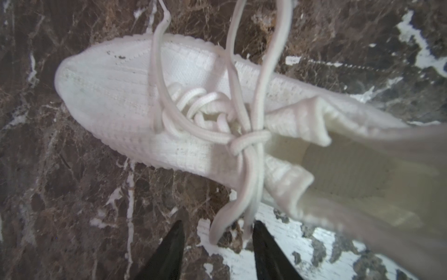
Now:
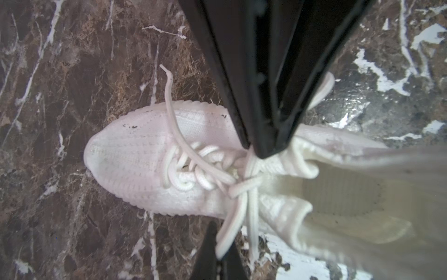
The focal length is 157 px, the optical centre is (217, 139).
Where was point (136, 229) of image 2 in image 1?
[114, 178]
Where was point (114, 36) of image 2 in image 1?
out of view
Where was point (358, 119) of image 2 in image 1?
[384, 95]
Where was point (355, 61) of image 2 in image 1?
[398, 25]
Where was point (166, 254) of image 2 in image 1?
[144, 208]
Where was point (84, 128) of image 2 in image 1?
[61, 54]
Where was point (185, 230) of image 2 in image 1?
[168, 187]
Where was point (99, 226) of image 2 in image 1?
[72, 168]
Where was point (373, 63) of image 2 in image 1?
[418, 31]
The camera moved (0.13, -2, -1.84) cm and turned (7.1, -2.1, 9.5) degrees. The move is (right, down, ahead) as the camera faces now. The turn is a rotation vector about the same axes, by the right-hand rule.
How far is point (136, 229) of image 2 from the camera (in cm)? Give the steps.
Same point in image 1: (114, 178)
Lens distortion: small, but non-square pixels can throw off triangulation
Depth ~ 15.8 cm
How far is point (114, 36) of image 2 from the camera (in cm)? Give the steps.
Same point in image 1: out of view, so can't triangulate
Depth ~ 18.4 cm
